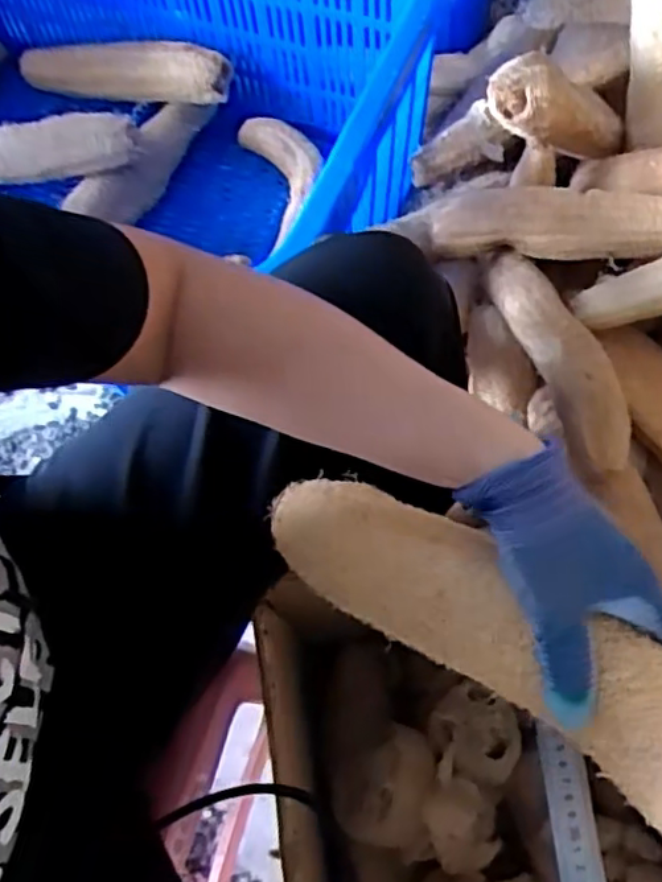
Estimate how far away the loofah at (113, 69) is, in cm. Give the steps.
Edge pixels: (19, 69), (233, 74)
Real size ≈ 29.8 cm
Apparent size = √((233 − 19)² + (74 − 69)²) = 214 px
Focal length ≈ 780 px
Distance = focal length × real size ÷ apparent size = 780 × 29.8 ÷ 214 = 108.6 cm
